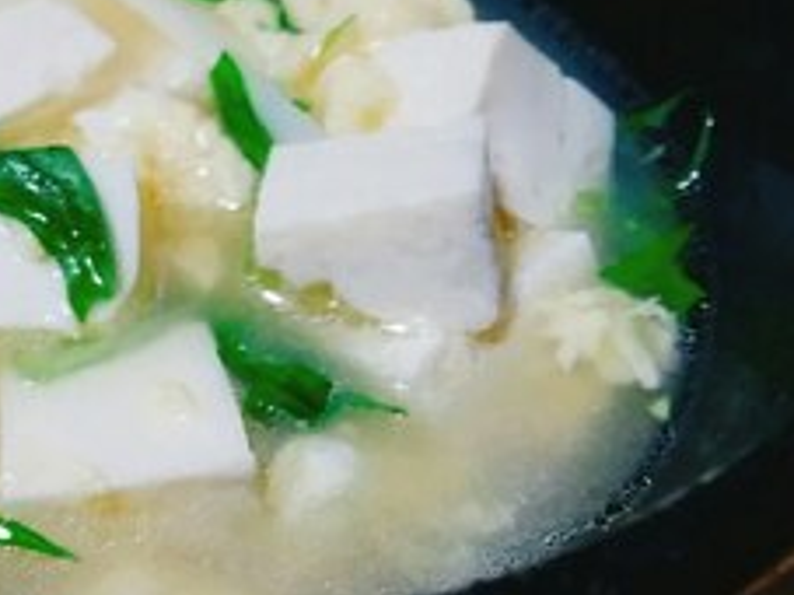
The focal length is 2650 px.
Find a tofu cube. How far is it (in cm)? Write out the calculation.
Position in the image: (508, 106)
Edges: (390, 40), (606, 183)
Apparent size = √((606 − 390)² + (183 − 40)²) = 259 px
Real size ≈ 2.6 cm
Depth = focal length × real size / apparent size = 2650 × 2.6 / 259 = 26.6 cm
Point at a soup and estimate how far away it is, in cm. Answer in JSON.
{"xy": [61, 281], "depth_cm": 25.9}
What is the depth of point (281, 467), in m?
0.246
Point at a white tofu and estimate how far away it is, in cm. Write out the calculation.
Position in the image: (124, 425)
Edges: (1, 449), (236, 400)
Apparent size = √((236 − 1)² + (449 − 400)²) = 240 px
Real size ≈ 2.2 cm
Depth = focal length × real size / apparent size = 2650 × 2.2 / 240 = 24.3 cm
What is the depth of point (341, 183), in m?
0.255
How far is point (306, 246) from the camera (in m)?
0.256
